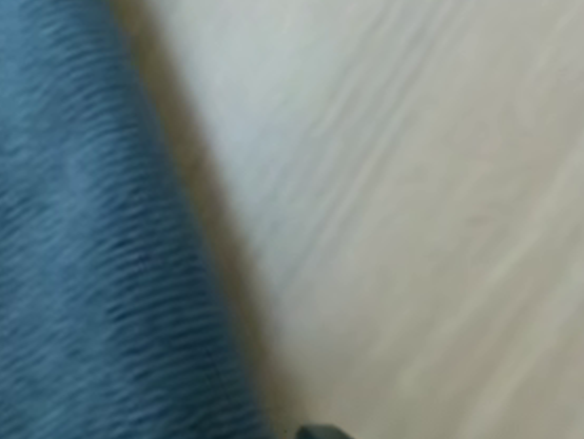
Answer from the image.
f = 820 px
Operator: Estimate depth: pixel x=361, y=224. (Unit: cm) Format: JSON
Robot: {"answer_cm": 14.9}
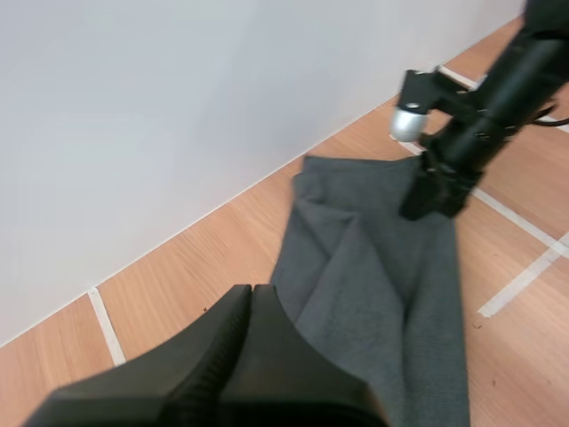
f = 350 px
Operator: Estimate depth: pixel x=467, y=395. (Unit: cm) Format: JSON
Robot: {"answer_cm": 29.7}
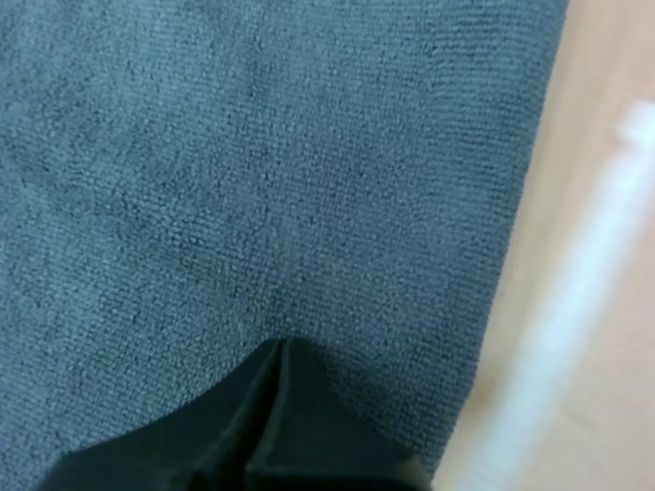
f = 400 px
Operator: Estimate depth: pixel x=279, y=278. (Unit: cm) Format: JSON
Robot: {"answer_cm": 12.2}
